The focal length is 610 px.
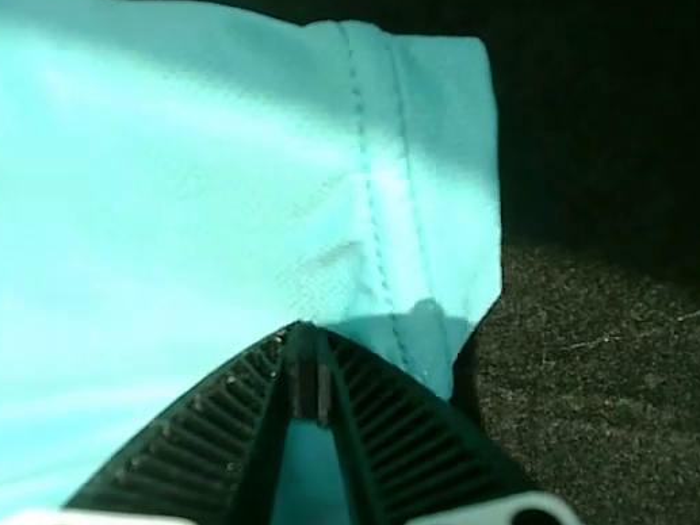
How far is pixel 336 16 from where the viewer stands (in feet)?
0.382

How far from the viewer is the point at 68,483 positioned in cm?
13.0

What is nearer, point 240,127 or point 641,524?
point 240,127

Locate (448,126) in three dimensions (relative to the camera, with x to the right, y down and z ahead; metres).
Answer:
(0.019, -0.027, 0.120)

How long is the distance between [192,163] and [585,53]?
0.080 metres

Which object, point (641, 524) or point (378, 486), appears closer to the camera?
point (378, 486)

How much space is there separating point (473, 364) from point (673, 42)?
7.7cm

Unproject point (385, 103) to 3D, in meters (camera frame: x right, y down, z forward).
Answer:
(0.007, -0.031, 0.117)

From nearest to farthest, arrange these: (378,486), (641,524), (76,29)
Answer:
1. (378,486)
2. (76,29)
3. (641,524)

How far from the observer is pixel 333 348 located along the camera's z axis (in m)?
0.120

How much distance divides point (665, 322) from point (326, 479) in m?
0.081

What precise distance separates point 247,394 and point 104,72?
0.213 feet

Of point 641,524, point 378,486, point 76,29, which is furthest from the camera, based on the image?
point 641,524

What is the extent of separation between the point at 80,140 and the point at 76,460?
66 millimetres

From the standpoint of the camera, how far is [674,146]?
4.95 inches

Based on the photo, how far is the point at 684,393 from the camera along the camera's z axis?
0.467 feet

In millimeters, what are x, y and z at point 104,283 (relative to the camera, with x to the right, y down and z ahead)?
(-49, 4, 124)

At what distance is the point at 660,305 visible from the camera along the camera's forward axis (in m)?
0.136

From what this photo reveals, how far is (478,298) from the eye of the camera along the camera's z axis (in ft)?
0.432

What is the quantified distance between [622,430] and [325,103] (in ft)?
0.329

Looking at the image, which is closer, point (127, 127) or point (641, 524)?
point (127, 127)

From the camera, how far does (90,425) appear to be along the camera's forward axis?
0.423 ft

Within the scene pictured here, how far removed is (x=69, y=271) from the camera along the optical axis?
12.3 cm
